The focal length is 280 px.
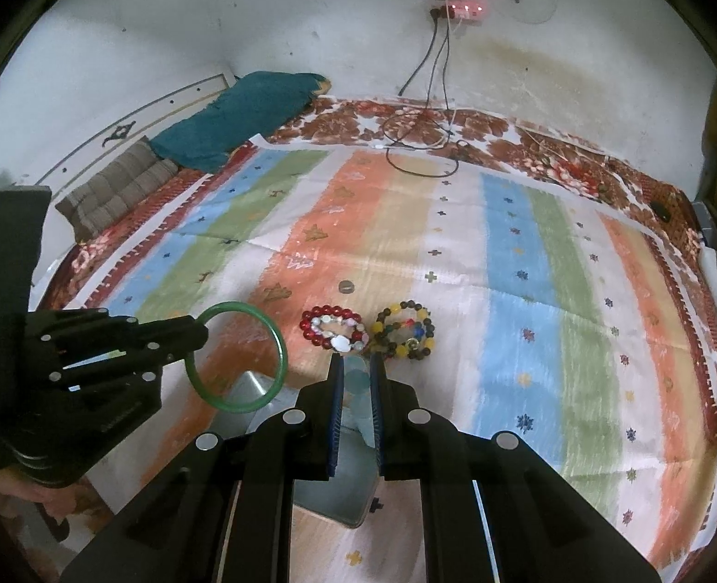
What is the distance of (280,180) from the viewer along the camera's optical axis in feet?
1.889

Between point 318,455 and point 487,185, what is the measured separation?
0.636 metres

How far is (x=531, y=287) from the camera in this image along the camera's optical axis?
36.0cm

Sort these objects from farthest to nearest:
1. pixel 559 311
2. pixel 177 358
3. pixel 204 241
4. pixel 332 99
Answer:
1. pixel 332 99
2. pixel 204 241
3. pixel 559 311
4. pixel 177 358

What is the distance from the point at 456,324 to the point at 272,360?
0.219m

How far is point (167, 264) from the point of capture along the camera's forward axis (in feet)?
1.370

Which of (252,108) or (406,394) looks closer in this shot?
(406,394)

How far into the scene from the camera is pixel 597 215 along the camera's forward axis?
50.2 cm

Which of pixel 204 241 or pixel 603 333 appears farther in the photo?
pixel 204 241

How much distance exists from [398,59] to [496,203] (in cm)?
67.0

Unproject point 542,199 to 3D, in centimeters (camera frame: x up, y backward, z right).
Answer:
(21.3, -52.8, 42.3)

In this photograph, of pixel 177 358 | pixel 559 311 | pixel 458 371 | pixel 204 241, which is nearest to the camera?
pixel 177 358

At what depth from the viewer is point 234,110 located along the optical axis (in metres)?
0.693

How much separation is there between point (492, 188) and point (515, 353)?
0.404 m

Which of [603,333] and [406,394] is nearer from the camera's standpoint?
[406,394]

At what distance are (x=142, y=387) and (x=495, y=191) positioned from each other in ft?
2.113

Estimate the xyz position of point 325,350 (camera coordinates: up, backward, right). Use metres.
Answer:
(-0.067, -0.313, -0.037)

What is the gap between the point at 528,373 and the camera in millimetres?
279

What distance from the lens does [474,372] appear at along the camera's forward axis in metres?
0.286

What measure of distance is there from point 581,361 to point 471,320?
171 millimetres

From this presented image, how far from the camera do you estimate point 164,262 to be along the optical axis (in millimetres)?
423

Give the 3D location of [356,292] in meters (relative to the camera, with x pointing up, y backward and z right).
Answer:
(-0.002, -0.367, -0.003)

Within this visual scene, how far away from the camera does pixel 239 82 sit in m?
0.826
